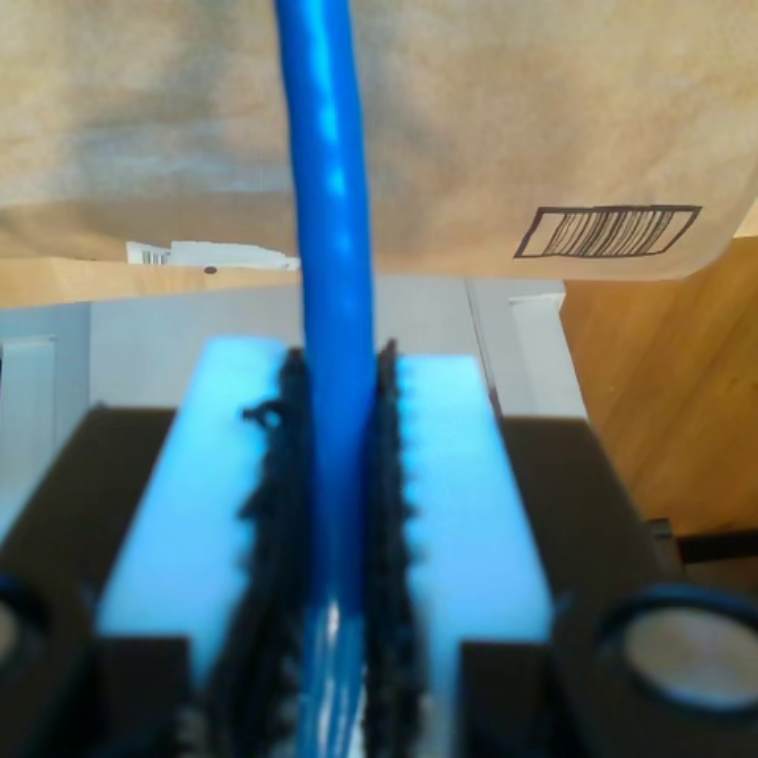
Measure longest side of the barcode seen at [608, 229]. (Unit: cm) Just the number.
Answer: 6.9
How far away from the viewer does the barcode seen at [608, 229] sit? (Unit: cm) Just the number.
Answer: 41.2
